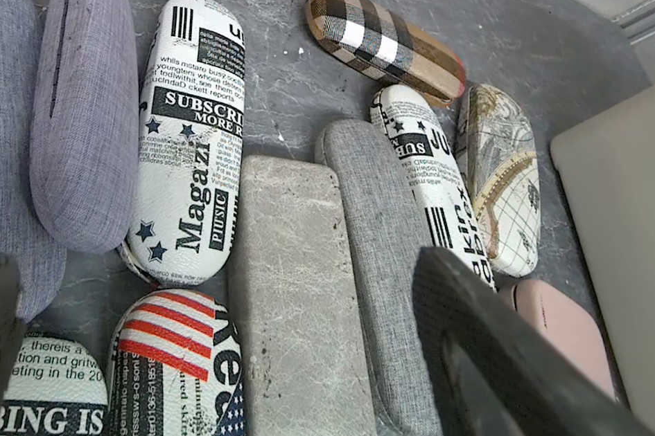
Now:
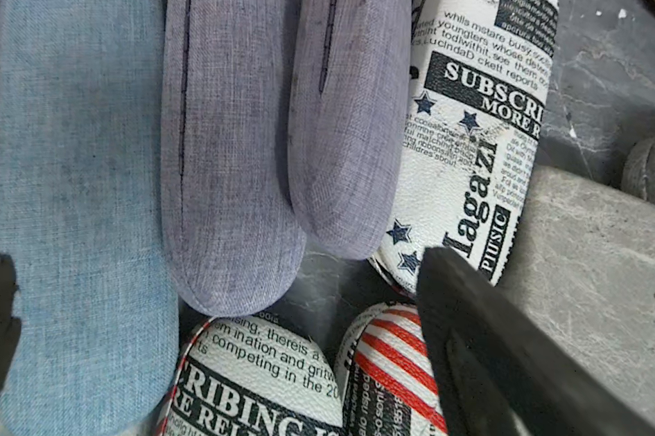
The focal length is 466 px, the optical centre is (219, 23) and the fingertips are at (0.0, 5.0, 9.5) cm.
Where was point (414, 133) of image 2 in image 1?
[147, 149]
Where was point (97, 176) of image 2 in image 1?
out of view
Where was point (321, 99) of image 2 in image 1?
[51, 122]
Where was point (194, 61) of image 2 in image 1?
out of view
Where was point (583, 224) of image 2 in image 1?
[279, 189]
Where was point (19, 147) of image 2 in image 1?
out of view
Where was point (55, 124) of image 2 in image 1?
out of view
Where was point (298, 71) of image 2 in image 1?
[35, 109]
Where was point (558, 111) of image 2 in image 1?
[268, 123]
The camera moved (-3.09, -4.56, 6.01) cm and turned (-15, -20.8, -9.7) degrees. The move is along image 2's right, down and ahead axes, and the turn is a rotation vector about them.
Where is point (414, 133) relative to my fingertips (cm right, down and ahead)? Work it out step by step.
Match in image 1: (147, 149)
Lens distortion: small
Corrected for the turn = (147, 149) rotated by (15, 20.8, 9.7) degrees = (308, 25)
Disparity in y = 25 − 133 = -108 px
Pixels from centre = 25 − 23 = 2 px
Depth = (focal length × move down − pixels from centre × move ahead) / disparity = (466 × (-4.56) − 2 × 6.01) / (-108) = (-2124.96 − 12.02) / (-108) = -2136.98 / (-108) = 19.8 cm
Right of the camera ≈ 8.2 cm
Down from the camera ≈ 4.4 cm
From the fingertips = (right, down, depth) − fingertips = (8.2, 4.4, 19.8) − (0.0, 5.0, 9.5) = (8.2, -0.6, 10.3) cm
Is that point where the fingertips would close? no
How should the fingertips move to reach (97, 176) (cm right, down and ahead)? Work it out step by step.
Match in image 1: out of view, so can't triangulate
Estimated depth ≈ 15.7 cm
Right of the camera ≈ -4.1 cm
Down from the camera ≈ 4.8 cm
From the fingertips = (right, down, depth) − fingertips = (-4.1, 4.8, 15.7) − (0.0, 5.0, 9.5) = (-4.1, -0.2, 6.2) cm
Is that point where the fingertips would close? no
